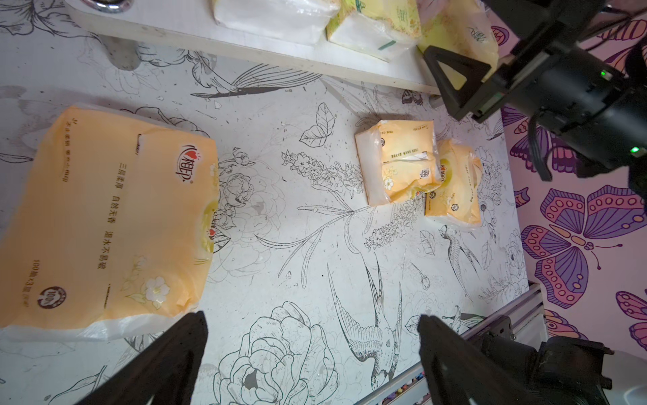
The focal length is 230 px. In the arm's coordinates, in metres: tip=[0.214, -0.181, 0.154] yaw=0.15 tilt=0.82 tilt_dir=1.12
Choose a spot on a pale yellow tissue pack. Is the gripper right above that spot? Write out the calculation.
Pale yellow tissue pack: at (106, 249)
Spot straight below the gripper: (235, 279)
Error right in the picture ≈ -0.088 m
Error up in the picture ≈ 0.029 m
Picture right, in the arm's axes = (cos(yaw), sin(yaw)) = (cos(0.15), sin(0.15)) = (0.989, 0.149)
Picture up, in the arm's axes = (-sin(yaw), cos(yaw)) = (-0.149, 0.989)
Move = error right · picture right + error up · picture up = -0.088 · (0.989, 0.149) + 0.029 · (-0.149, 0.989) = (-0.091, 0.016) m
Goal = tip + move = (0.214, -0.181) + (-0.091, 0.016) = (0.123, -0.165) m
Distance to move = √((-0.091)² + 0.016²) = 0.092 m
Lined up (within 0.02 m)? 0.092 ≥ 0.02, so no
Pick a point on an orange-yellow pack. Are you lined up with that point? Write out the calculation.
Orange-yellow pack: at (452, 201)
Spot straight below the gripper: (235, 279)
Error right in the picture ≈ 0.311 m
Error up in the picture ≈ 0.088 m
Picture right, in the arm's axes = (cos(yaw), sin(yaw)) = (cos(0.15), sin(0.15)) = (0.989, 0.149)
Picture up, in the arm's axes = (-sin(yaw), cos(yaw)) = (-0.149, 0.989)
Move = error right · picture right + error up · picture up = 0.311 · (0.989, 0.149) + 0.088 · (-0.149, 0.989) = (0.294, 0.133) m
Goal = tip + move = (0.214, -0.181) + (0.294, 0.133) = (0.508, -0.048) m
Distance to move = √(0.294² + 0.133²) = 0.323 m
Lined up (within 0.02 m)? 0.323 ≥ 0.02, so no
